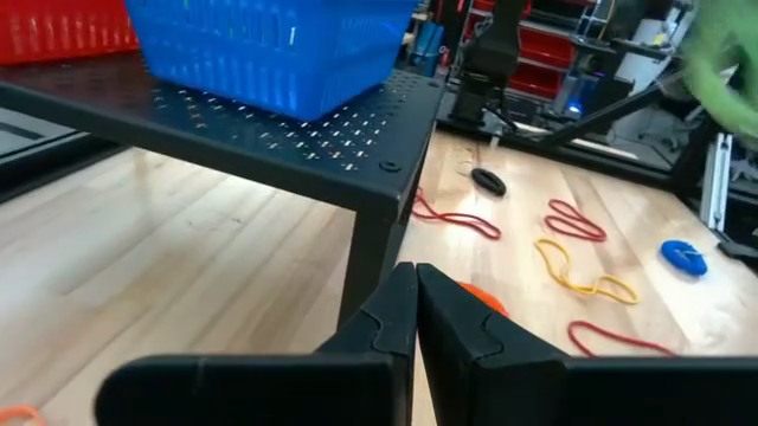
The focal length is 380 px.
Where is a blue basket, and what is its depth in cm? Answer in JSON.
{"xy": [288, 55], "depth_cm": 15.6}
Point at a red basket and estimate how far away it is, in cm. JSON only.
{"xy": [51, 28], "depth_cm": 17.3}
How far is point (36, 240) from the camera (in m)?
0.267
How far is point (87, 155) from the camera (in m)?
0.366
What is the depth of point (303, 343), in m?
0.240
